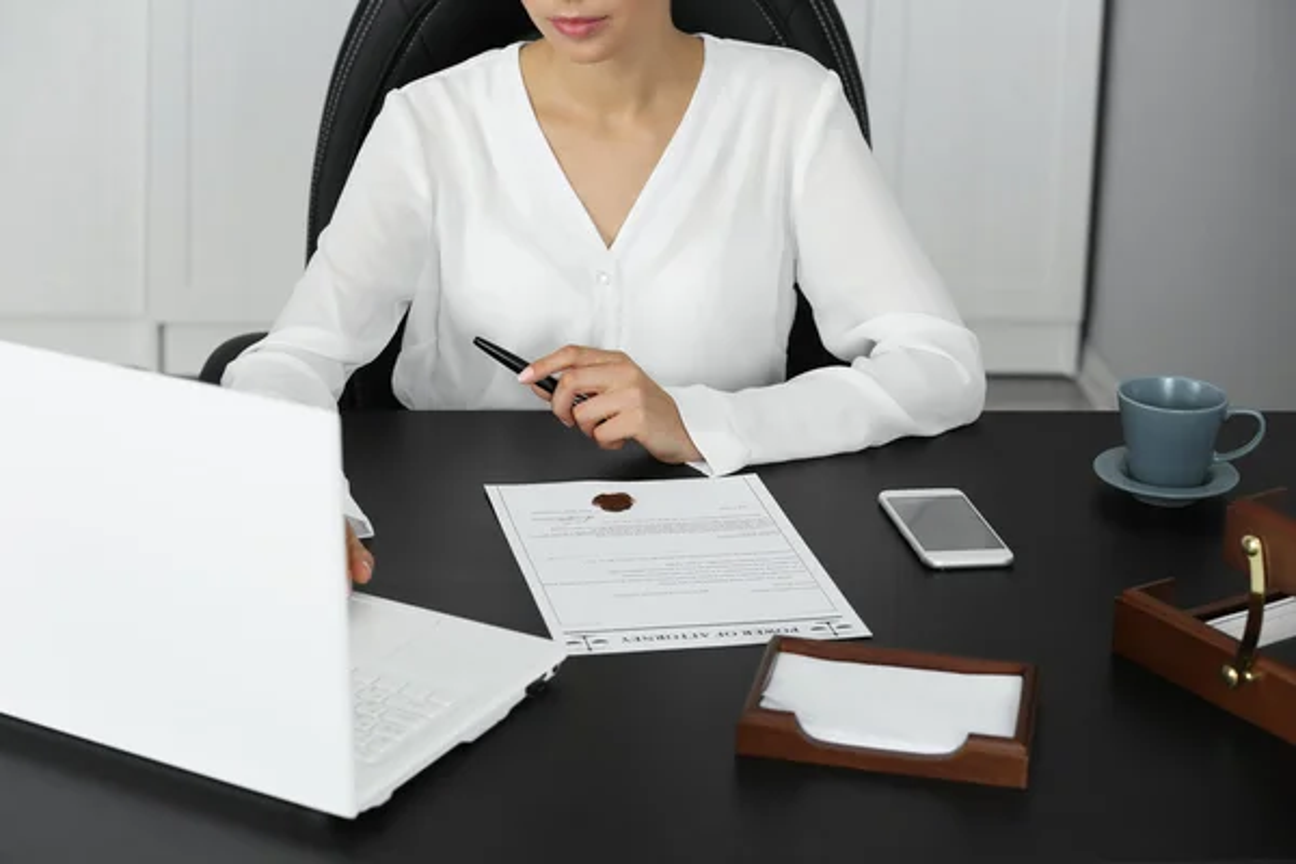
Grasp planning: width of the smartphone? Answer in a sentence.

A gripper closing on the smartphone needs an opening of about 0.06m.

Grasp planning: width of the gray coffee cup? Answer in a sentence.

A gripper closing on the gray coffee cup needs an opening of about 0.10m.

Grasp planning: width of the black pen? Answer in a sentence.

A gripper closing on the black pen needs an opening of about 0.01m.

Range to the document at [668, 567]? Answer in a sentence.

The document at [668, 567] has a depth from the camera of 2.10m.

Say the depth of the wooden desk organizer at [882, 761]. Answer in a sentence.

Along the camera's viewing axis, the wooden desk organizer at [882, 761] is 1.84m out.

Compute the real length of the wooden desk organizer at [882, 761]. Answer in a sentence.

In the real world, the longest dimension of the wooden desk organizer at [882, 761] is about 0.17m.

